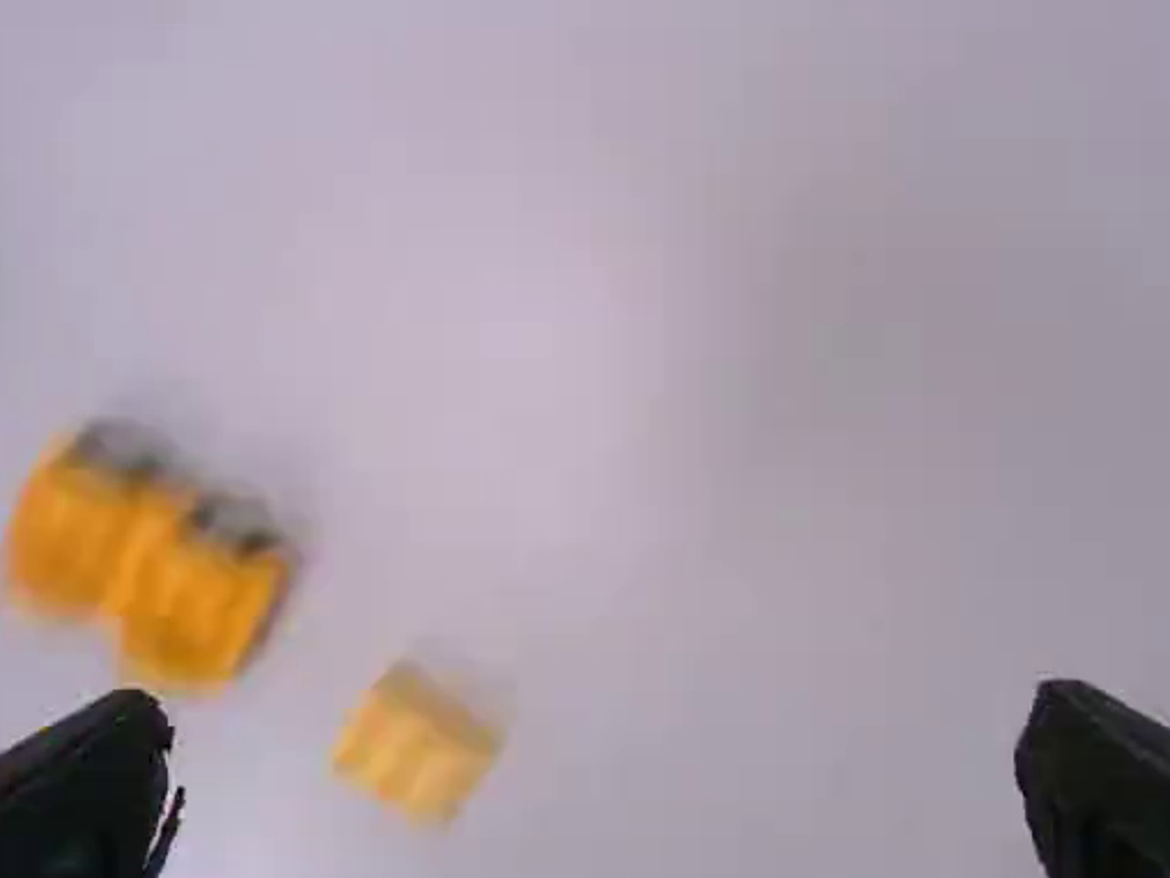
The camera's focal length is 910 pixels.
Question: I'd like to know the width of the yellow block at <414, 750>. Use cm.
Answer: Somewhere near 4.9 cm.

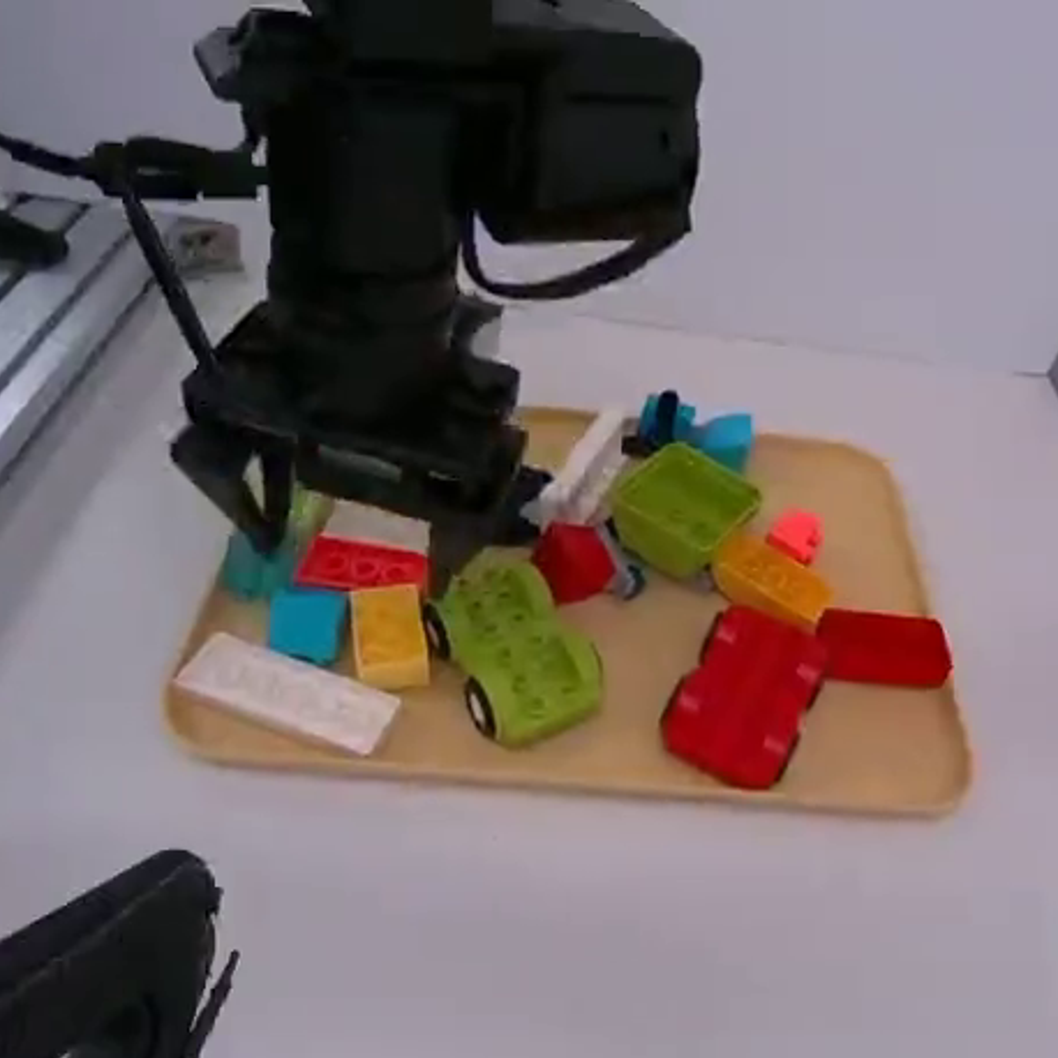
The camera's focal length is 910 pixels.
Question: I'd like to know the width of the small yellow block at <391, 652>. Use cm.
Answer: Somewhere near 3.2 cm.

